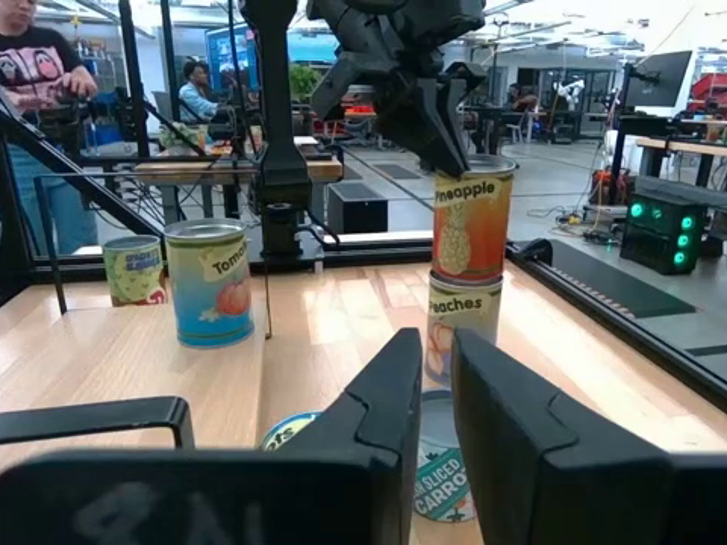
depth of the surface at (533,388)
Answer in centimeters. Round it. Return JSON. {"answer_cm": 7}
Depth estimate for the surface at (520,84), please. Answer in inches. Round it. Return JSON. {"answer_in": 181}
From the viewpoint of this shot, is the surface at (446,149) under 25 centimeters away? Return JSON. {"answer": false}
